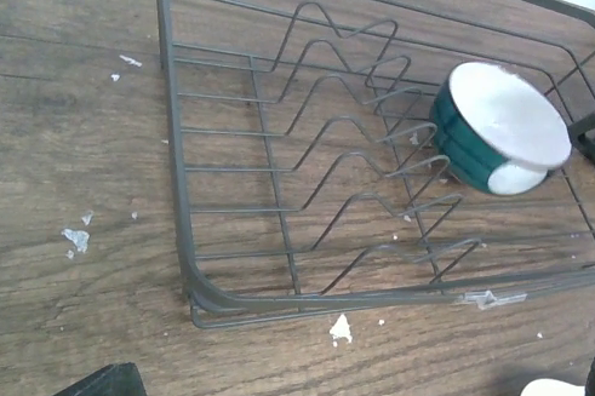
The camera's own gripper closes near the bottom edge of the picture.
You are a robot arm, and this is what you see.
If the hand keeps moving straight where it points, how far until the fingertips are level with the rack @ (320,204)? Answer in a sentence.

Moving straight along its axis, the tool tip reaches the level of the rack after 25 cm.

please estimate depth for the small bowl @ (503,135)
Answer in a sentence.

In this image, the depth of the small bowl is roughly 34 cm.

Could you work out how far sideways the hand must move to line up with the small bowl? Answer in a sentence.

The horizontal offset in the image from the tool tip to the small bowl is 10 cm to the right.

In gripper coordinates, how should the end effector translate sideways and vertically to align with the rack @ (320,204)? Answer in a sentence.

The in-plane displacement from the gripper axis to the rack @ (320,204) amounts to 3 cm to the left and 7 cm down.

